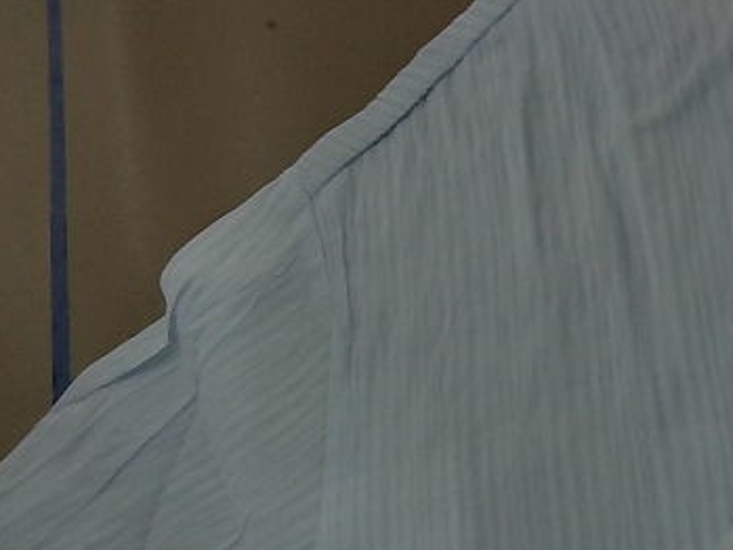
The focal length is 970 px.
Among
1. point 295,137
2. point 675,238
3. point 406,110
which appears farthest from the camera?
point 295,137

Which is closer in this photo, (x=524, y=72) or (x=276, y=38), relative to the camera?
(x=524, y=72)

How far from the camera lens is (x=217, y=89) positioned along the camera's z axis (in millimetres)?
406

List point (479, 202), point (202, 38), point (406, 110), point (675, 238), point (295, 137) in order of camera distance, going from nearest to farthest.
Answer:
point (675, 238)
point (479, 202)
point (406, 110)
point (295, 137)
point (202, 38)

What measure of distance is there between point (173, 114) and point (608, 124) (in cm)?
19.2

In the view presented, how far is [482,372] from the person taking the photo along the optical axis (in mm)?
314

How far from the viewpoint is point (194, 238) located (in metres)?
0.395

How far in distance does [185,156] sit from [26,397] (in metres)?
0.124

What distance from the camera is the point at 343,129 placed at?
1.203 ft

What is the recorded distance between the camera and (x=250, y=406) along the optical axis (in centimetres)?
36.1

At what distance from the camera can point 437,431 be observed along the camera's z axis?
0.318m

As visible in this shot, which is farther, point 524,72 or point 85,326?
point 85,326

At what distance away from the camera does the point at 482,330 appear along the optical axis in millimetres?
317

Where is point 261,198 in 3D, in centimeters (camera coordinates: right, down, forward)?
(-4.0, -2.9, 38.1)

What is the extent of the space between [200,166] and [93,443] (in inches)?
4.68

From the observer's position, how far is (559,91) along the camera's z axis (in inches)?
12.65

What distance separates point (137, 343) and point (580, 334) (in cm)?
18.7

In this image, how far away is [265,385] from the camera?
36.0 centimetres

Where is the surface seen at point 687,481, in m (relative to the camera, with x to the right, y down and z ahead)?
(0.092, 0.059, 0.269)

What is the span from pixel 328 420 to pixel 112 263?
0.130 m

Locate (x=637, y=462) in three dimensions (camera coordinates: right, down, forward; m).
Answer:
(0.080, 0.055, 0.279)

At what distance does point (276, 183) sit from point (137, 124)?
0.276ft

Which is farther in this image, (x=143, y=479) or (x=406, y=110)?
(x=143, y=479)
